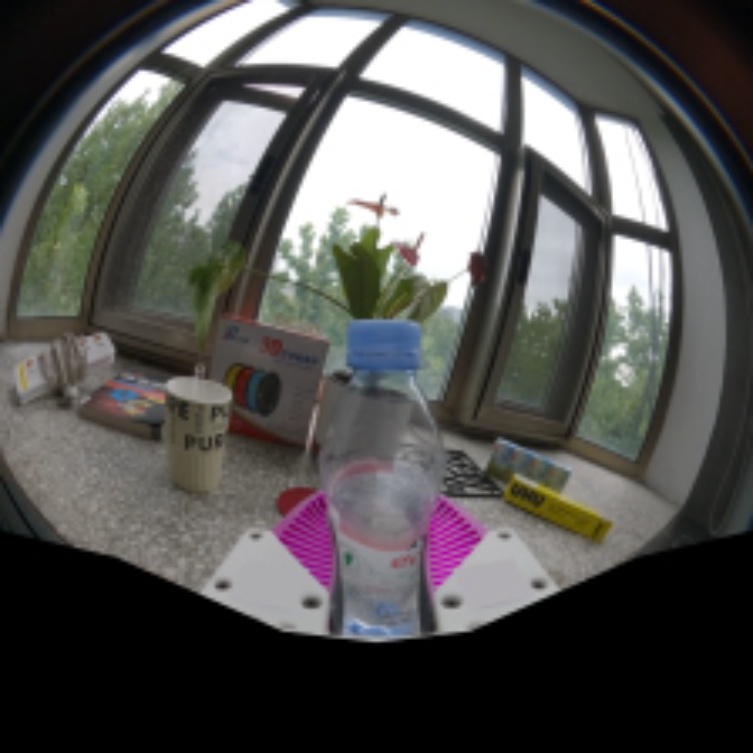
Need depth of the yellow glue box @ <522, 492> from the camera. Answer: The yellow glue box @ <522, 492> has a depth from the camera of 49.4 cm.
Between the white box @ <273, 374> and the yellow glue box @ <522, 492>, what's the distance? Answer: The direct distance between the white box @ <273, 374> and the yellow glue box @ <522, 492> works out to 52.3 cm.
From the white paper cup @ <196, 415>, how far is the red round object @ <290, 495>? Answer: The white paper cup @ <196, 415> and the red round object @ <290, 495> are 17.2 cm apart.
